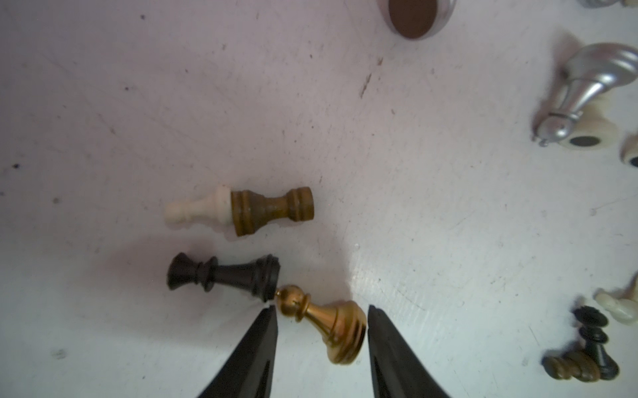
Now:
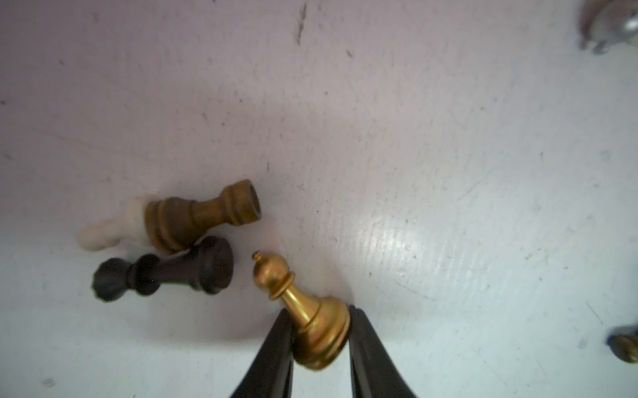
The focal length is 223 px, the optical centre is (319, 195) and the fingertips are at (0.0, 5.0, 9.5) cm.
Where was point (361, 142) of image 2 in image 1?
[390, 174]
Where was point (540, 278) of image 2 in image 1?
[499, 301]
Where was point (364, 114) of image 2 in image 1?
[395, 154]
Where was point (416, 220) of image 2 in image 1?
[419, 240]
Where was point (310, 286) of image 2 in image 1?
[332, 284]
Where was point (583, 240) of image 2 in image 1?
[528, 275]
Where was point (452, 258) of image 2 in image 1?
[440, 275]
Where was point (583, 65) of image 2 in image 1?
[533, 151]
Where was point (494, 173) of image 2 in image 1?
[475, 214]
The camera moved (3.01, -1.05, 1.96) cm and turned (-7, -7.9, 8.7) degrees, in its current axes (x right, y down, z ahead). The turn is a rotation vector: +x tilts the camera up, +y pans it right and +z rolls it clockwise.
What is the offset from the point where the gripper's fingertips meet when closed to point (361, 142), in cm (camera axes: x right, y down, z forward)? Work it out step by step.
Same point in image 1: (390, 174)
Lens distortion: small
Without the rotation = (390, 174) rotated by (7, 7.9, -8.7) degrees = (421, 130)
Disparity in x = 421 - 361 = 60 px
Pixels from centre = 421 - 319 = 102 px
Depth = (focal length * move right - pixels from centre * move ahead) / disparity = (223 * 3.01 - 102 * 1.96) / 60 = (671.23 - 199.92) / 60 = 471.31 / 60 = 7.9 cm
Right of the camera = (x - centre x) * depth / focal length = (361 - 319) * 7.9 / 223 = 1.5 cm
Down from the camera = (y - centre y) * depth / focal length = (142 - 195) * 7.9 / 223 = -1.9 cm
From the fingertips = (right, down, depth) - fingertips = (1.5, -1.9, 7.9) - (0.0, 5.0, 9.5) = (1.5, -6.9, -1.6) cm
Between the fingers? no
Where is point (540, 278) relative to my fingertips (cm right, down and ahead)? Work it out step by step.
Same point in image 1: (499, 301)
Lens distortion: small, but non-square pixels can throw off triangulation
Estimated depth: about 10.1 cm
Right of the camera: about 10.0 cm
Down from the camera: about 3.5 cm
From the fingertips = (right, down, depth) - fingertips = (10.0, 3.5, 10.1) - (0.0, 5.0, 9.5) = (10.0, -1.5, 0.6) cm
Between the fingers? no
